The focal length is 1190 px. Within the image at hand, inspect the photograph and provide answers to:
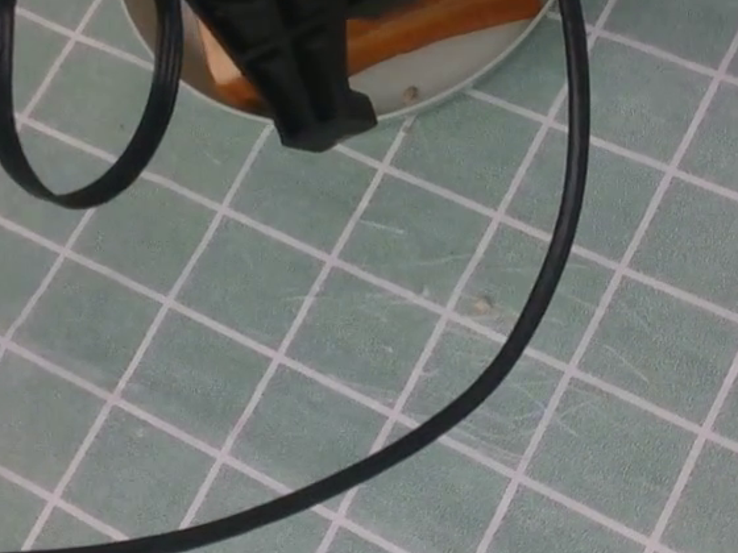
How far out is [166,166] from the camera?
1.513 feet

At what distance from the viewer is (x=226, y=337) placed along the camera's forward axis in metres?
0.433

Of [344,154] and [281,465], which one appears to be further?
[344,154]

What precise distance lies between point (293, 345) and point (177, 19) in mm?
146

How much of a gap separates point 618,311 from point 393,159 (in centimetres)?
10.1

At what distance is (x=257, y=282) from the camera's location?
0.437 m

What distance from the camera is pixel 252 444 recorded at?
418 millimetres

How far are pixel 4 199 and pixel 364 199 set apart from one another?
0.144m

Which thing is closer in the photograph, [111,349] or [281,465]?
[281,465]

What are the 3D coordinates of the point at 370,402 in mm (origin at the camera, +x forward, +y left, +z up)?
(412, -1, -43)

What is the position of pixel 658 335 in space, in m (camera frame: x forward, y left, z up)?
(0.395, -0.097, -0.020)

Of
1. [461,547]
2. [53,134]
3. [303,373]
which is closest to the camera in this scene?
[461,547]

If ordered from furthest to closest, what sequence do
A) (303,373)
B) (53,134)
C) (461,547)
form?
(53,134), (303,373), (461,547)

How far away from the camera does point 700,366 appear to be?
38.8 centimetres

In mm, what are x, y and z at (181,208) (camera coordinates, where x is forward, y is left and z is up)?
(454, 70, 25)

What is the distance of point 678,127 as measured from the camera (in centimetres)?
41.6

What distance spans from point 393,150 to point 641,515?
0.159 metres

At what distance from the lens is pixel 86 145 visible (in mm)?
473

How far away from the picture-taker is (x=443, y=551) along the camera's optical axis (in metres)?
0.390

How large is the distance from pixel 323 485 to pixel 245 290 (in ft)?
0.270

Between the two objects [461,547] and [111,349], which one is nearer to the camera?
[461,547]

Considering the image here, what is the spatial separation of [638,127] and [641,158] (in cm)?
1.2

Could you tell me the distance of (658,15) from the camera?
43.1cm
